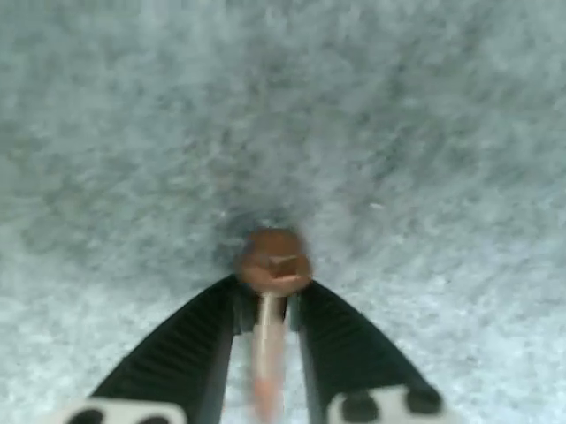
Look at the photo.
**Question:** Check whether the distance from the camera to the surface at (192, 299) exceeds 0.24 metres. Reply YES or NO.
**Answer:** NO.

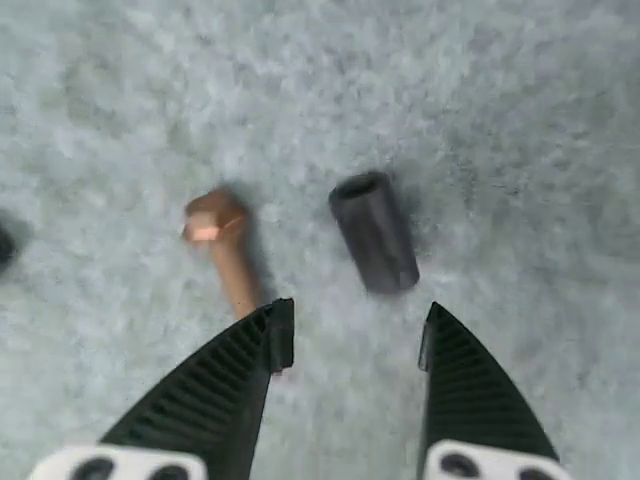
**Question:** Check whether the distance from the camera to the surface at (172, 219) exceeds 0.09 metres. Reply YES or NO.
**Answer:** YES.

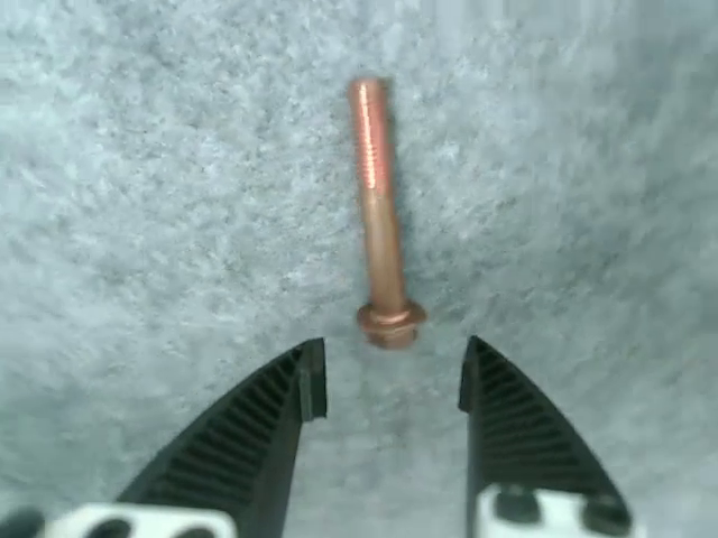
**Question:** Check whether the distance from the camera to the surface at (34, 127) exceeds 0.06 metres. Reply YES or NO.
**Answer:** YES.

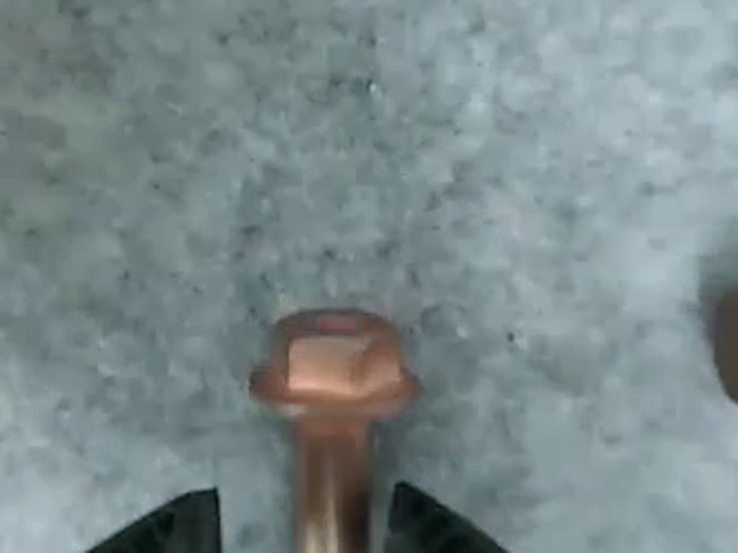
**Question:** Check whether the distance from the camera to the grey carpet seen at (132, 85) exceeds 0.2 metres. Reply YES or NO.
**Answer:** NO.

